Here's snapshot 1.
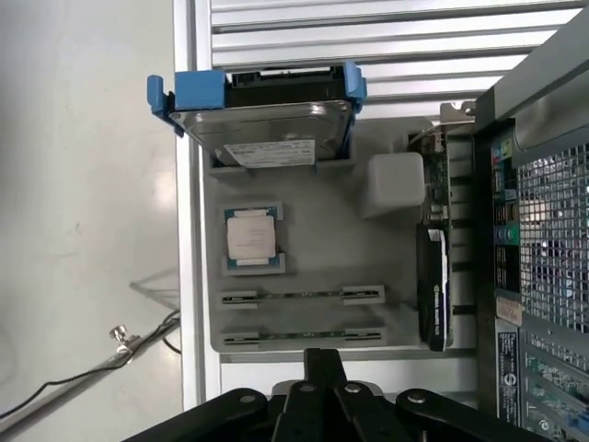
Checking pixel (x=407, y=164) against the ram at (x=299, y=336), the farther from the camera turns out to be the ram at (x=299, y=336).
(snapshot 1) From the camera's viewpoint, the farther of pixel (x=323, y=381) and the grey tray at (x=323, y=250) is the grey tray at (x=323, y=250).
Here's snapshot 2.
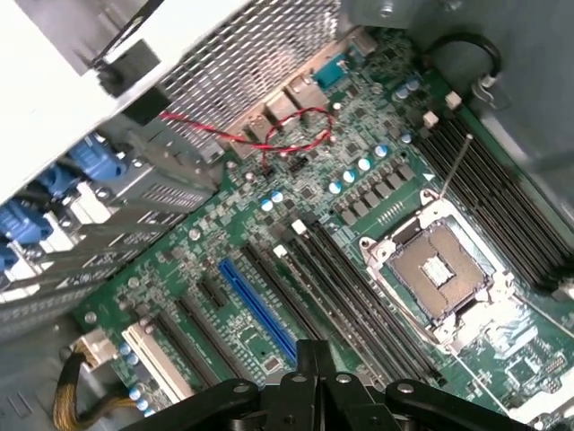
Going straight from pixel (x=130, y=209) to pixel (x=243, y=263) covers 10.2 cm.
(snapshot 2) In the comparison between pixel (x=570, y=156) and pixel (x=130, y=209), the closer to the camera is pixel (x=130, y=209).
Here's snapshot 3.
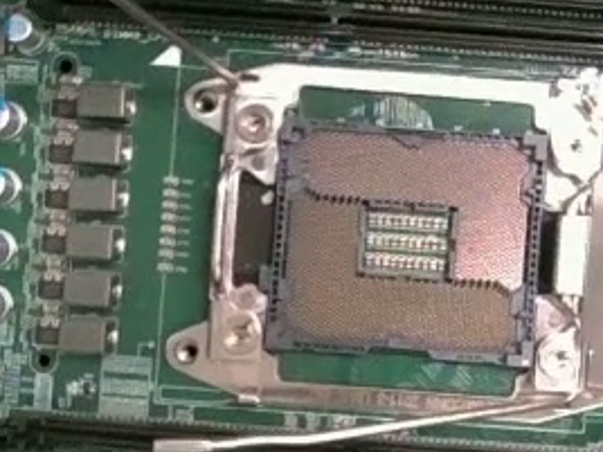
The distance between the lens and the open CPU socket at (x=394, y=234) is 19.8 cm.
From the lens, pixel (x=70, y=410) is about 20.3 cm away.
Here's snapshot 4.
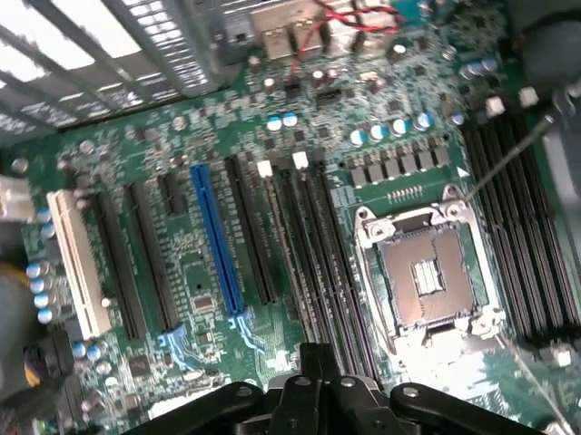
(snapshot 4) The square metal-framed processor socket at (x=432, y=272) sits 21.7 cm from the camera.
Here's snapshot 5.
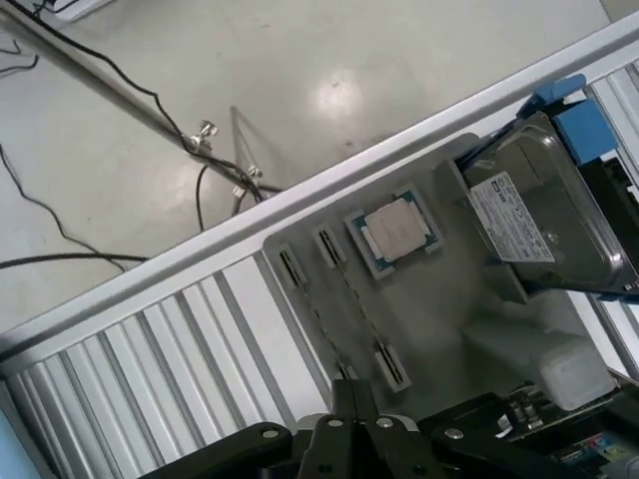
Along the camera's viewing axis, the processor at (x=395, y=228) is 32.0 cm out.
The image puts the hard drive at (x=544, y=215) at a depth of 21.9 cm.
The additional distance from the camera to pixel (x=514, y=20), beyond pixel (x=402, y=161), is 86.2 cm.
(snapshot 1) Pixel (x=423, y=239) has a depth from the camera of 27.0 cm.
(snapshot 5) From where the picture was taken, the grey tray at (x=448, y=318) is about 32.9 cm away.
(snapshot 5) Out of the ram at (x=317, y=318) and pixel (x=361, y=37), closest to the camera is the ram at (x=317, y=318).
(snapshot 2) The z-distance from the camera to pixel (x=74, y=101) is 10.9 cm.
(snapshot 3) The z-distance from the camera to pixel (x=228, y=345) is 19.6 cm.
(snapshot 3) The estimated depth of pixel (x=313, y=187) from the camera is 19.9 cm.
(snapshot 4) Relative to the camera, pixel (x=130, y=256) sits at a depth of 21.6 cm.
